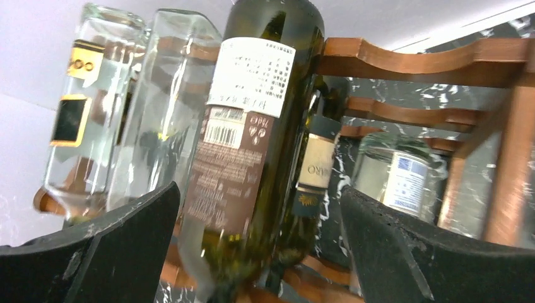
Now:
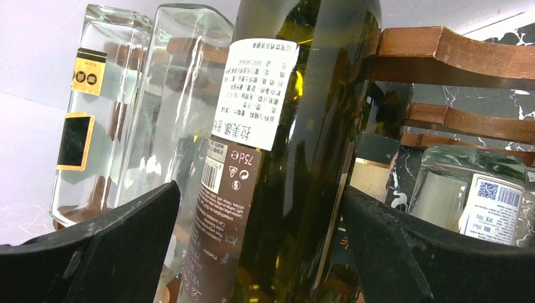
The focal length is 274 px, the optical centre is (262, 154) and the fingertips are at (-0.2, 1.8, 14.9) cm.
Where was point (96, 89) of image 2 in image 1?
[93, 75]
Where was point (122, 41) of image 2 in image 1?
[117, 37]
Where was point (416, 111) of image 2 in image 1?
[352, 103]
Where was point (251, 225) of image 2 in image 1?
[265, 170]
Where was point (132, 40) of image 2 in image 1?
[125, 36]
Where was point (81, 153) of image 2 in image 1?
[76, 131]
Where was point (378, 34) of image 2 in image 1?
[322, 41]
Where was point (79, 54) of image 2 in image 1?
[77, 45]
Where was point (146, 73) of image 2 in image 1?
[144, 64]
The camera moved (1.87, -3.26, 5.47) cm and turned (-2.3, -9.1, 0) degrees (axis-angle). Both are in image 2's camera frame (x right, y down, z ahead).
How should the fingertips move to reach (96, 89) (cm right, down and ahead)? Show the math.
In image 1: (93, 75)
Lens distortion: small
Corrected for the turn = (93, 75) rotated by (2.3, 9.1, 0) degrees = (147, 70)
Shift in x = 147 − 96 = 51 px
Pixels from centre = 147 − 262 = -115 px
Depth = (focal length × move right − pixels from centre × move ahead) / shift = (274 × 1.87 − (-115) × 5.47) / 51 = (512.38 − (-629.05)) / 51 = 1141.43 / 51 = 22.4 cm
Right of the camera ≈ -13.8 cm
Down from the camera ≈ -5.3 cm
From the fingertips = (right, down, depth) − fingertips = (-13.8, -5.3, 22.4) − (-0.2, 1.8, 14.9) = (-13.6, -7.1, 7.5) cm
If I closed now, would that point be between the fingertips? no
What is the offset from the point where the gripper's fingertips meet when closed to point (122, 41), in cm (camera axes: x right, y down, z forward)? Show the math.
In image 1: (117, 37)
Lens distortion: small
Corrected for the turn = (117, 37) rotated by (2.3, 9.1, 0) degrees = (167, 32)
Shift in x = 167 − 122 = 45 px
Pixels from centre = 167 − 262 = -95 px
Depth = (focal length × move right − pixels from centre × move ahead) / shift = (274 × 1.87 − (-95) × 5.47) / 45 = (512.38 − (-519.65)) / 45 = 1032.03 / 45 = 22.9 cm
Right of the camera ≈ -11.9 cm
Down from the camera ≈ -9.5 cm
From the fingertips = (right, down, depth) − fingertips = (-11.9, -9.5, 22.9) − (-0.2, 1.8, 14.9) = (-11.7, -11.3, 8.0) cm
If I closed now, would that point be between the fingertips? no
